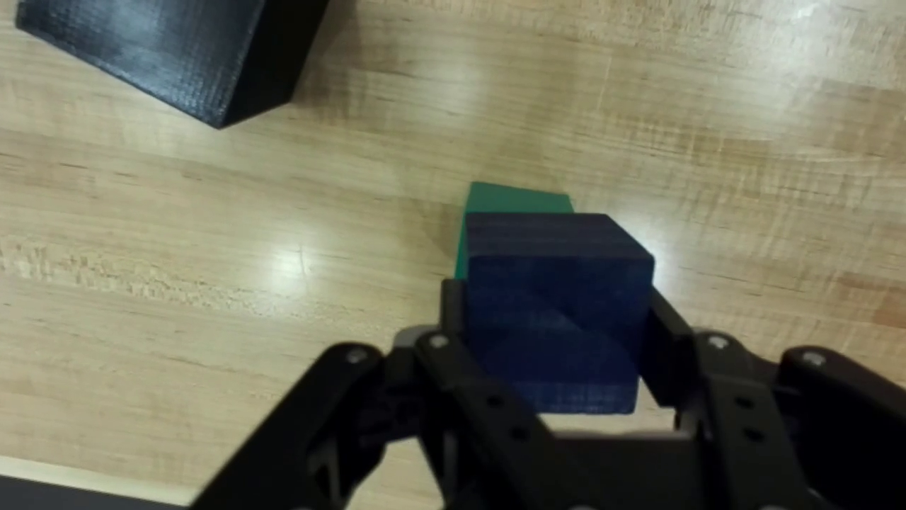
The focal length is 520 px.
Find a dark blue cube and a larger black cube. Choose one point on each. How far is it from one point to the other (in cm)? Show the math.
Dark blue cube: pixel (561, 270), depth ≈ 13.9 cm
Larger black cube: pixel (212, 54), depth ≈ 15.6 cm
Offset across the image ≈ 12.0 cm
Depth offset = 15.6 - 13.9 = 1.7 cm
Straight-line distance = √(offset across the image² + depth offset²) = √(12.0² + 1.7²) = 12.1 cm
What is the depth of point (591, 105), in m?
0.22
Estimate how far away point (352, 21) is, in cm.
21.3
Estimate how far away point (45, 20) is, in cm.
15.5
